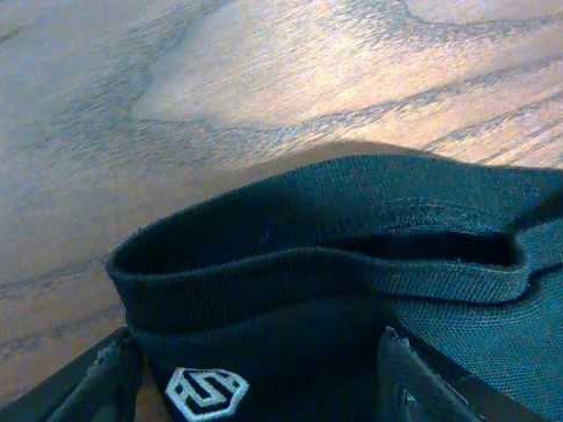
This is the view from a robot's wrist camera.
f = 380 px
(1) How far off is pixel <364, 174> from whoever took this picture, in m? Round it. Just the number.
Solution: 0.11
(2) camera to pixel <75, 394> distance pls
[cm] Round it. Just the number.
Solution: 6
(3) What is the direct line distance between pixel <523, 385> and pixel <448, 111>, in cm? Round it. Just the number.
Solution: 8
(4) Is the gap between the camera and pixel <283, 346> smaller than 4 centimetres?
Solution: No
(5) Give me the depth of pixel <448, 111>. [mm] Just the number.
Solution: 122
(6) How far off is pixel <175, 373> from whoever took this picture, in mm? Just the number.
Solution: 88
